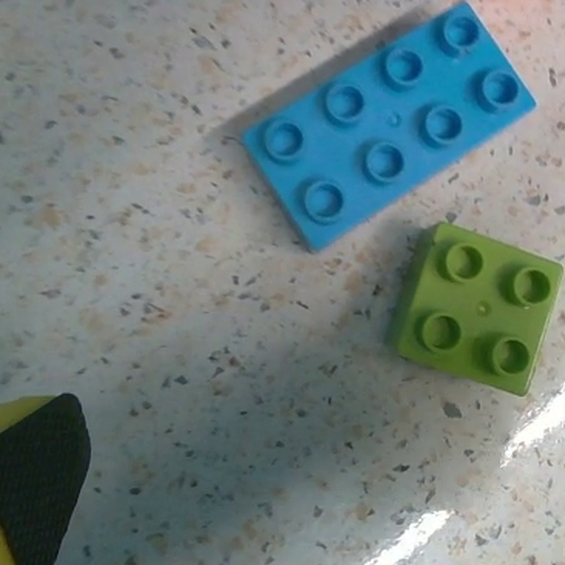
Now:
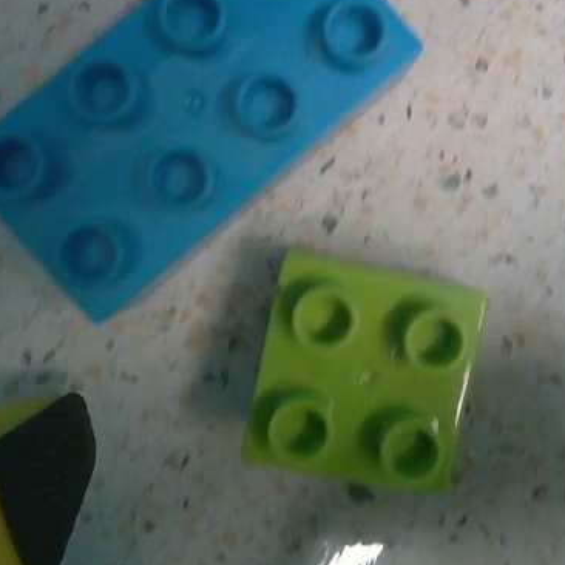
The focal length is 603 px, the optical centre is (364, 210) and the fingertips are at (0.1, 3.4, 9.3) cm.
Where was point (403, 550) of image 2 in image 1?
[478, 458]
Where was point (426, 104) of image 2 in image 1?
[522, 146]
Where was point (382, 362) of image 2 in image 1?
[495, 300]
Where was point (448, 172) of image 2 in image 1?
[533, 193]
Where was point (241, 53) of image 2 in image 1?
[427, 92]
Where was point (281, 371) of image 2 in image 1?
[430, 296]
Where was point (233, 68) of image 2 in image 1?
[421, 101]
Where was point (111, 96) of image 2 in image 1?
[348, 107]
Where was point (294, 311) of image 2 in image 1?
[446, 254]
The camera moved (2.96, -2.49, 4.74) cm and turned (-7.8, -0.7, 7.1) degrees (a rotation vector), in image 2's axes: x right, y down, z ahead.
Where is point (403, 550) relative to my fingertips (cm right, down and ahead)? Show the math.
In image 1: (478, 458)
Lens distortion: small
With the camera's turn undone = (478, 458) rotated by (7.8, 0.7, -7.1) degrees = (504, 352)
Parallax in y = 352 − 550 = -198 px
Pixels from centre = 352 − 210 = 142 px
Depth = (focal length × move down − pixels from centre × move ahead) / parallax = (603 × (-2.49) − 142 × 4.74) / (-198) = (-1501.47 − 673.08) / (-198) = -2174.55 / (-198) = 11.0 cm
Right of the camera = (x − centre x) × depth / focal length = (403 − 364) × 11.0 / 603 = 0.7 cm
Down from the camera = (y − centre y) × depth / focal length = (550 − 210) × 11.0 / 603 = 6.2 cm
Offset = (right, down, depth) − fingertips = (0.7, 6.2, 11.0) − (0.1, 3.4, 9.3) = (0.6, 2.8, 1.7) cm
If I closed now, would that point be between the fingertips? no
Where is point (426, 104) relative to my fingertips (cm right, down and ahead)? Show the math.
In image 1: (522, 146)
Lens distortion: small
With the camera's turn undone = (522, 146) rotated by (7.8, 0.7, -7.1) degrees = (520, 41)
Parallax in x = 520 − 426 = 94 px
Pixels from centre = 520 − 364 = 156 px
Depth = (focal length × move right − pixels from centre × move ahead) / parallax = (603 × 2.96 − 156 × 4.74) / 94 = (1784.88 − 739.44) / 94 = 1045.44 / 94 = 11.1 cm
Right of the camera = (x − centre x) × depth / focal length = (426 − 364) × 11.1 / 603 = 1.1 cm
Down from the camera = (y − centre y) × depth / focal length = (104 − 210) × 11.1 / 603 = -2.0 cm
Offset = (right, down, depth) − fingertips = (1.1, -2.0, 11.1) − (0.1, 3.4, 9.3) = (1.0, -5.4, 1.8) cm
If I closed now, would that point be between the fingertips? no
